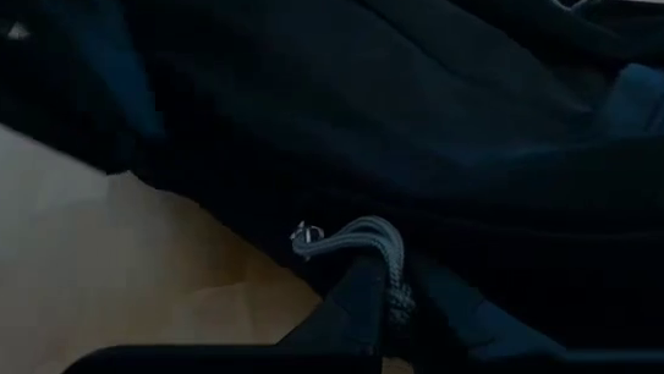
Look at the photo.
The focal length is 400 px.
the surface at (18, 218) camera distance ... 25.8 centimeters
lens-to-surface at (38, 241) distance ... 24.7 centimeters
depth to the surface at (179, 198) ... 26.1 centimeters
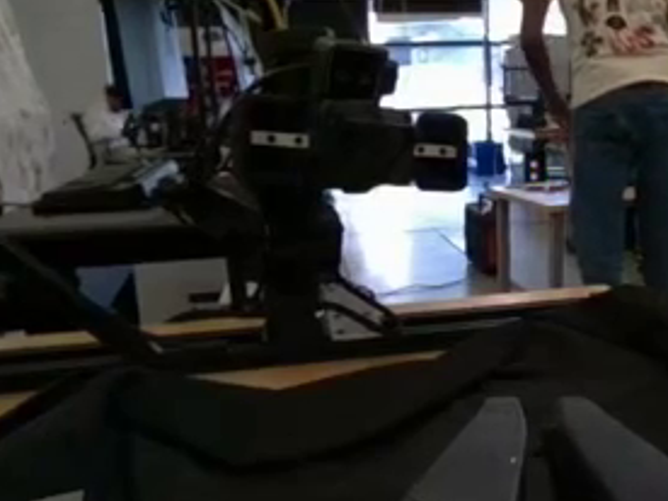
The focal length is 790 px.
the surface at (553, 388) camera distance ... 44.5 centimeters
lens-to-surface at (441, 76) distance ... 607.4 centimeters
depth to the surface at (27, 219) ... 122.1 centimeters
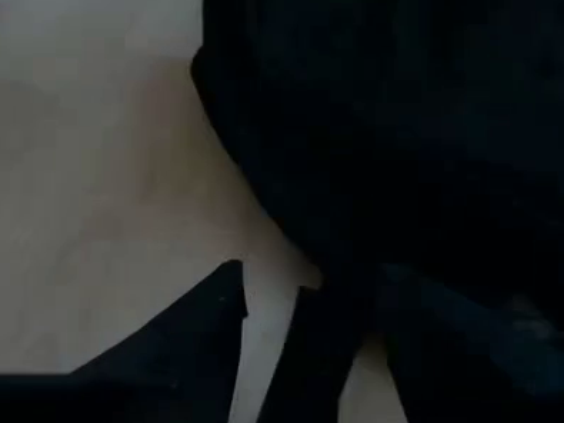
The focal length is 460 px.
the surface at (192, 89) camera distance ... 21.1 centimeters
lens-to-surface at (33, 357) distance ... 14.6 centimeters
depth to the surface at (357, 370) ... 15.4 centimeters
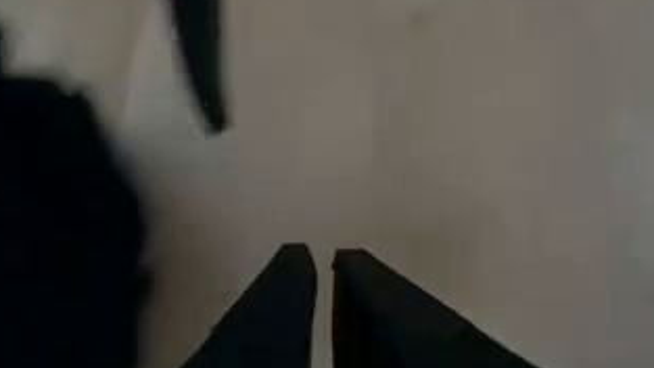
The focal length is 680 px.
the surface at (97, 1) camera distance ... 38.8 centimeters
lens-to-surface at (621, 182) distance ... 25.2 centimeters
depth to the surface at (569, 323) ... 23.7 centimeters
